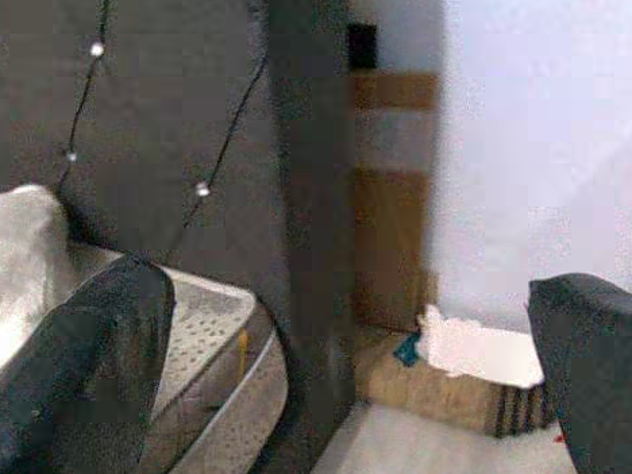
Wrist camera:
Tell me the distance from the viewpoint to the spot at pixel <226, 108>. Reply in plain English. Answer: Roughly 0.633 meters.
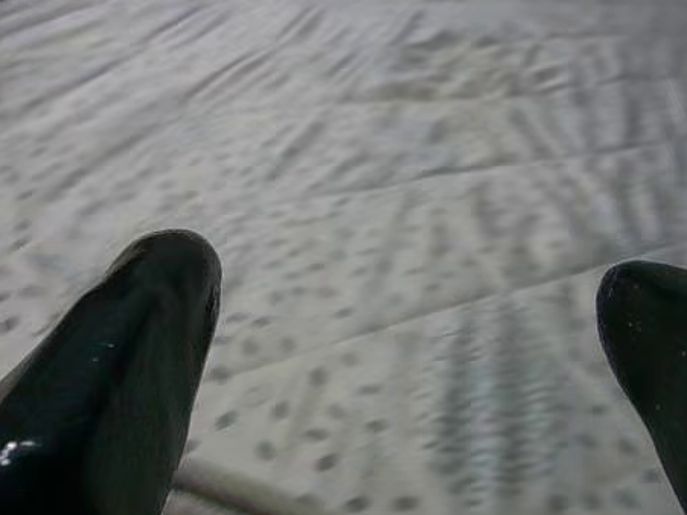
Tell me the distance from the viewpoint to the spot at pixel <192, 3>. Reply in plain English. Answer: Roughly 0.503 meters.
